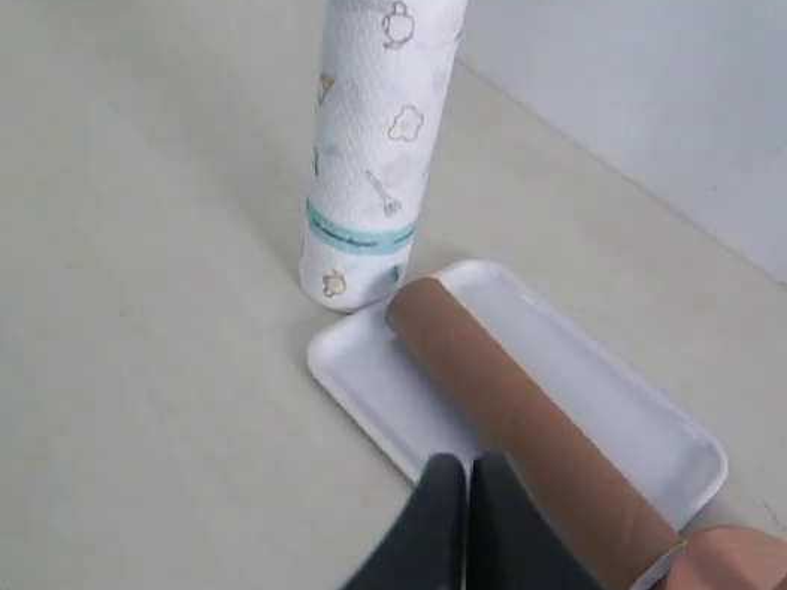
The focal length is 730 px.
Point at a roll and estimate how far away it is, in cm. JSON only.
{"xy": [393, 33], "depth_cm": 41.9}
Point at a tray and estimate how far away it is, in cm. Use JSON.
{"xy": [654, 444], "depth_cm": 52.3}
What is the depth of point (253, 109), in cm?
74.2
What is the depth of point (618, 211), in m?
0.74
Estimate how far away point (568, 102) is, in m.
0.80
